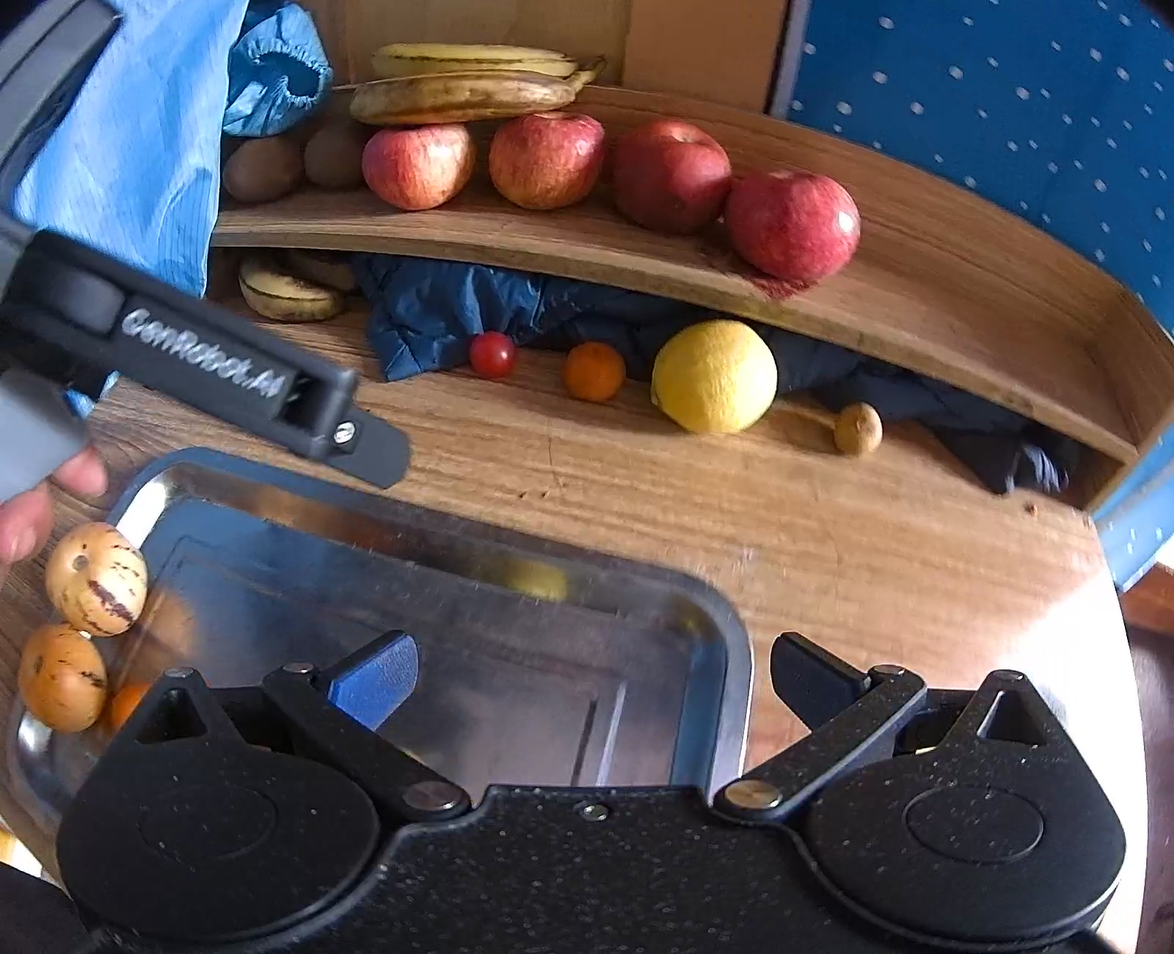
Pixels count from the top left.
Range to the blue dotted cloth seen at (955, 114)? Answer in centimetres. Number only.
20.4
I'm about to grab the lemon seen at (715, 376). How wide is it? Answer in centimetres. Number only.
5.9
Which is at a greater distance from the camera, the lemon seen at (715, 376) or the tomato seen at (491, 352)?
tomato
